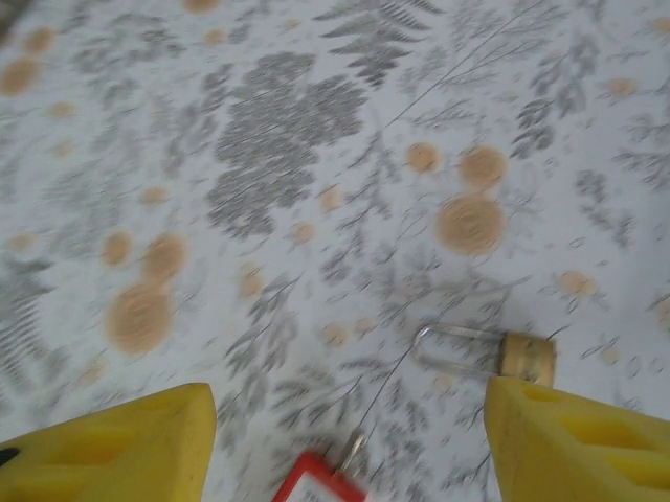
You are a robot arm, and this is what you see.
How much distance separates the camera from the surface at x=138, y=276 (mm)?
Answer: 276 mm
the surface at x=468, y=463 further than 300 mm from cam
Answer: no
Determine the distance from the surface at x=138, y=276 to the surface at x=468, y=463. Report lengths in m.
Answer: 0.233 m
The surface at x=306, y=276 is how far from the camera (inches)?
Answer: 10.1 in
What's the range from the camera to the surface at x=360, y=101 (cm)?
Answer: 29.1 cm
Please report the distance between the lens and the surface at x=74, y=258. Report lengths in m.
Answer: 0.288 m
